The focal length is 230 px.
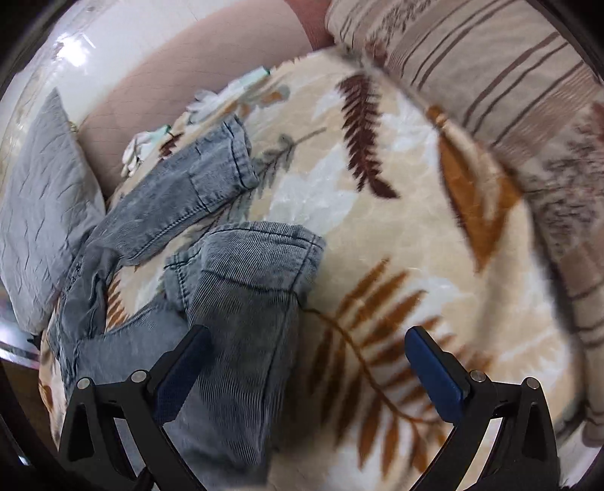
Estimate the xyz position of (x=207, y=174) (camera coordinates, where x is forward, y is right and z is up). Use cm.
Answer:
(20.2, -9.6, 8.2)

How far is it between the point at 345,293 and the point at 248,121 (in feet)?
0.910

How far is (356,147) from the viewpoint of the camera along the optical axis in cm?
20.3

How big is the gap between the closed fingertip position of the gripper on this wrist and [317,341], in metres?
0.031

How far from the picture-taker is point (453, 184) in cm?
15.5

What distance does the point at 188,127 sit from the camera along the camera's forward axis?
35.3cm

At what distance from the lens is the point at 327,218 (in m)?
0.185

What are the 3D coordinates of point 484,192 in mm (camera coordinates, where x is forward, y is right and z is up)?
(135, 138, 51)

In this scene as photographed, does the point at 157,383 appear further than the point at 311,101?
No

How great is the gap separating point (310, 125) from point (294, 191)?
0.323 feet

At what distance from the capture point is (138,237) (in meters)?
0.218

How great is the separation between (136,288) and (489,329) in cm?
35.2

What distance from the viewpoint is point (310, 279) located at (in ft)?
0.495

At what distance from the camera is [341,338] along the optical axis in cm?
14.7

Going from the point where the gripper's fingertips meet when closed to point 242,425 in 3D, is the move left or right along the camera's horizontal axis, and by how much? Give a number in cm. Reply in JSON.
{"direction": "left", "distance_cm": 3.4}

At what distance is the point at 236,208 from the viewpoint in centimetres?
22.6

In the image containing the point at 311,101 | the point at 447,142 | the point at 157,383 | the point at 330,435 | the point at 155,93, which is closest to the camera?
the point at 157,383

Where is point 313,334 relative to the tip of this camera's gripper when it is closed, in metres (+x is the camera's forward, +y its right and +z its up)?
(0.025, 0.004, -0.015)

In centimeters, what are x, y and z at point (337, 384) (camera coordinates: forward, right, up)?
(13.5, 2.0, -8.2)

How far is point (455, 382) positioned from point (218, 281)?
135 mm

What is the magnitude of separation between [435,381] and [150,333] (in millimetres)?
199

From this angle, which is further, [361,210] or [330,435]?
[361,210]

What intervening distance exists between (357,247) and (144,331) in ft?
0.628

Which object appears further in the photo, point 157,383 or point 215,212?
point 215,212

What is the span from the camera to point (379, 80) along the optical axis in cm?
23.1

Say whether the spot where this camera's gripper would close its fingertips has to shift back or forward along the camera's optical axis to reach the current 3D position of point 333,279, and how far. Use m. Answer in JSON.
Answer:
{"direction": "forward", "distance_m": 0.035}

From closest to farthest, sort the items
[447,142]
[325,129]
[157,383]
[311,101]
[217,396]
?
[157,383], [217,396], [447,142], [325,129], [311,101]
